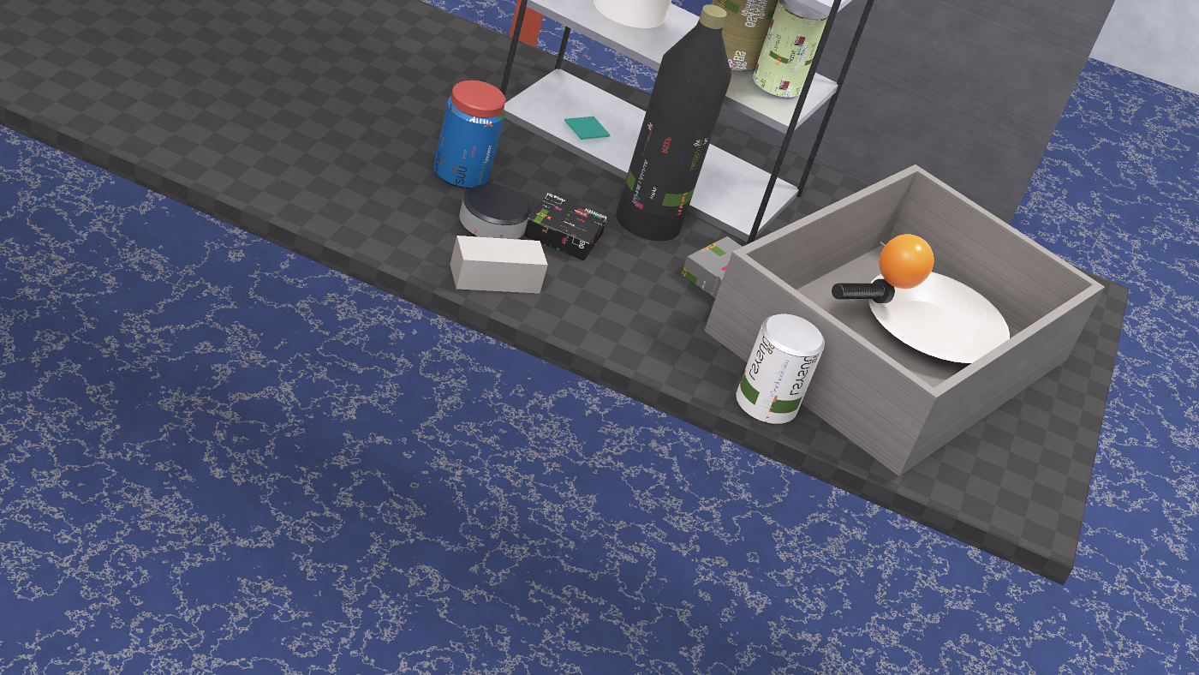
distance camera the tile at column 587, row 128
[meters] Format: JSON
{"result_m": 2.38}
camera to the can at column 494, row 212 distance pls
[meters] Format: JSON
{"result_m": 2.13}
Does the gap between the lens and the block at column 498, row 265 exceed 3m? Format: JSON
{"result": false}
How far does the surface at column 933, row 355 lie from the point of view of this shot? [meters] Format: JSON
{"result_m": 2.13}
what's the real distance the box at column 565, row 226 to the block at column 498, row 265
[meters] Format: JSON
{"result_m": 0.15}
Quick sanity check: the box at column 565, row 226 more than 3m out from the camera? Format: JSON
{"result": false}
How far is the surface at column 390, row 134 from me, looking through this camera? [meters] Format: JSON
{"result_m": 2.27}
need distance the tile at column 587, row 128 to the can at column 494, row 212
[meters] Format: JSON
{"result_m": 0.31}
